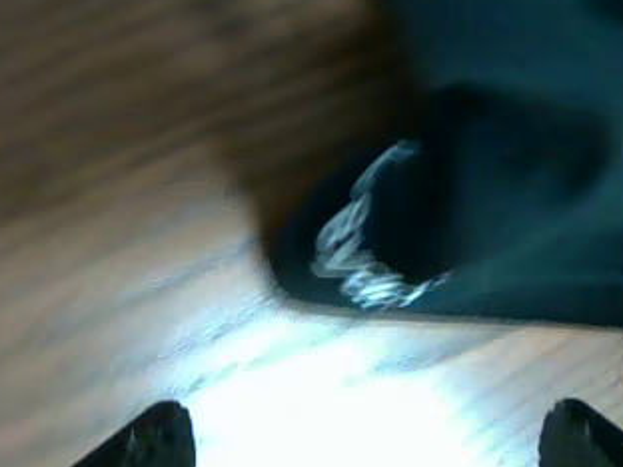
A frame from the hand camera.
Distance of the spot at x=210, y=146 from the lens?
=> 14.5 centimeters.
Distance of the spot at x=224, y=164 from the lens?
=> 14.7 centimeters.
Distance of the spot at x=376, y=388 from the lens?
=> 16.2 centimeters.
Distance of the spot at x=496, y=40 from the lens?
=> 13.4 centimeters.
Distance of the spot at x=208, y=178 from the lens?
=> 14.6 centimeters.
